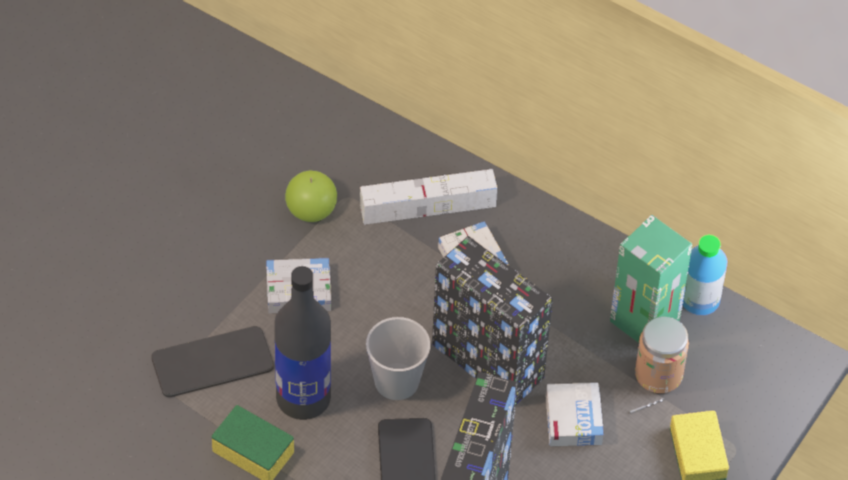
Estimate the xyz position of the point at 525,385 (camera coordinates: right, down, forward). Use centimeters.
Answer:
(14.0, 20.1, 444.8)

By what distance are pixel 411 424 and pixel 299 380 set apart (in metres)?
0.18

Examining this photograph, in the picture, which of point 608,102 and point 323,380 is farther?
point 608,102

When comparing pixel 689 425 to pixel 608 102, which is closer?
pixel 689 425

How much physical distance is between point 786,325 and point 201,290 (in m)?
0.83

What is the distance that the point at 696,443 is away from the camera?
4.40 meters

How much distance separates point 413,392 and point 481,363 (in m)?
0.10

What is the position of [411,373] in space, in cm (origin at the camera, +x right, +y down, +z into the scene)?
(-1.7, 18.2, 439.7)

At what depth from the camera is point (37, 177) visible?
183.73 inches

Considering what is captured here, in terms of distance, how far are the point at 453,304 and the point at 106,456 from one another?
0.52 m

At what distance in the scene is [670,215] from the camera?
4.88 metres

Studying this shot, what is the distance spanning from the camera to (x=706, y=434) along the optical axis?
14.465ft

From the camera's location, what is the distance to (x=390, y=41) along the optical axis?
16.316 ft

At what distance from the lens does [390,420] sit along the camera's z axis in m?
4.44

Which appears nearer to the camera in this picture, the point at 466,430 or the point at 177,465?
the point at 466,430

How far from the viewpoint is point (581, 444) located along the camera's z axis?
4.43 m

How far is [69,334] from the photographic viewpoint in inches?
177.73
